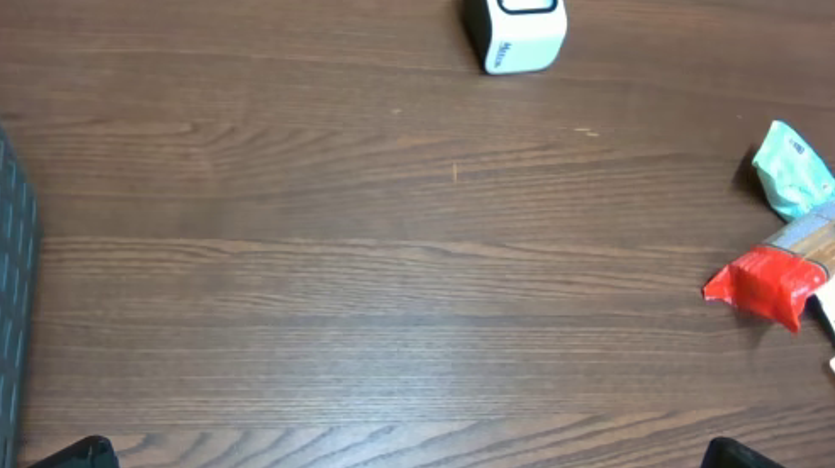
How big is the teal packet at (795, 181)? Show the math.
Physical size ~ 9.0 cm
Edges: (767, 138), (813, 207)
Size in pixels = sqrt((813 - 767)**2 + (207 - 138)**2) = 83 px
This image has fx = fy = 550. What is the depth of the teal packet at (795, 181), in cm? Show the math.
Depth = focal length * physical size / size in pixels = 550 * 9.0 / 83 = 59.6 cm
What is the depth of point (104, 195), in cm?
47.0
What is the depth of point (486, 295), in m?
0.498
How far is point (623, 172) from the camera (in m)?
0.589
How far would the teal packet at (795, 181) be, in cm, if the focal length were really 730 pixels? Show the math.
Depth = focal length * physical size / size in pixels = 730 * 9.0 / 83 = 79.2 cm
